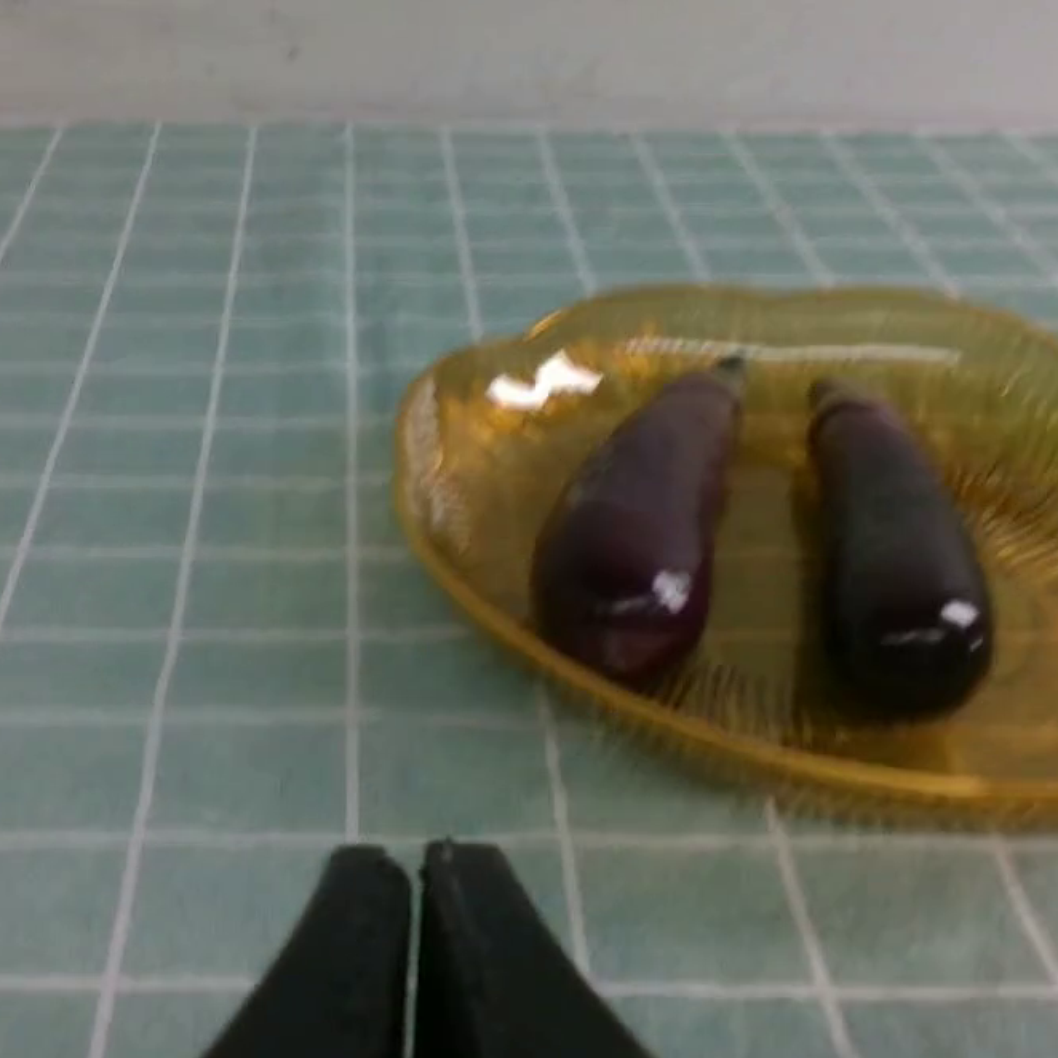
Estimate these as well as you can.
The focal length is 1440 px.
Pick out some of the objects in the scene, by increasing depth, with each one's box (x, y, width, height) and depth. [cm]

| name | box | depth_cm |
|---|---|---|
| purple eggplant | [807, 379, 187, 340] | 32.8 |
| purple eggplant | [531, 356, 215, 333] | 33.6 |

